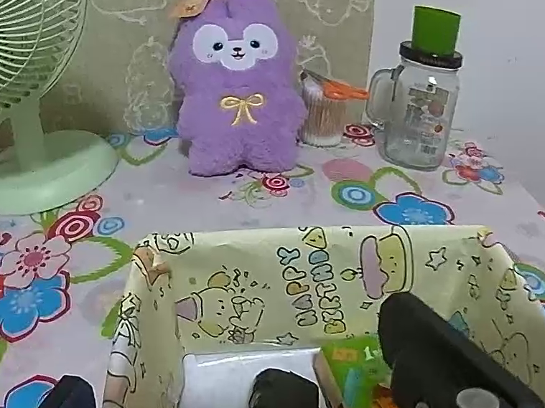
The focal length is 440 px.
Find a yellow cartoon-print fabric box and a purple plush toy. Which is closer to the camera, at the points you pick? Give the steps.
Yellow cartoon-print fabric box: at (199, 292), depth ~ 23.3 cm
Purple plush toy: at (231, 59), depth ~ 42.3 cm
Comparison: 23.3 < 42.3
Answer: yellow cartoon-print fabric box
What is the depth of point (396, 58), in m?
0.541
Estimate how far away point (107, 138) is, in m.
0.536
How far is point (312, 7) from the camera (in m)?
0.488
